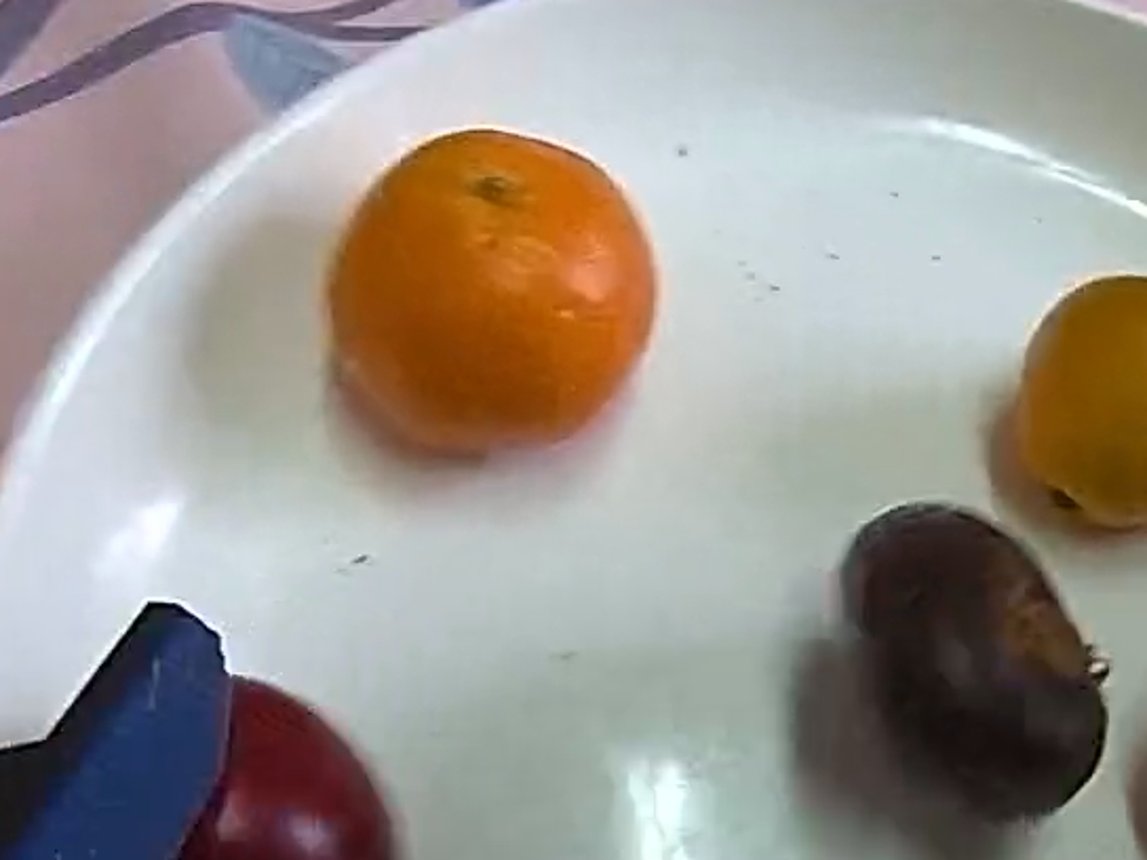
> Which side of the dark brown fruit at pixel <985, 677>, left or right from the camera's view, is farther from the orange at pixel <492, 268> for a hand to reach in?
Right.
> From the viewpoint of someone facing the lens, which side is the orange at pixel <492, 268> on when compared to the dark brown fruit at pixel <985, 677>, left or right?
Right.
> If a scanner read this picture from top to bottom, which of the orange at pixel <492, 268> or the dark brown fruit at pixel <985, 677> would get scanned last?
The dark brown fruit.
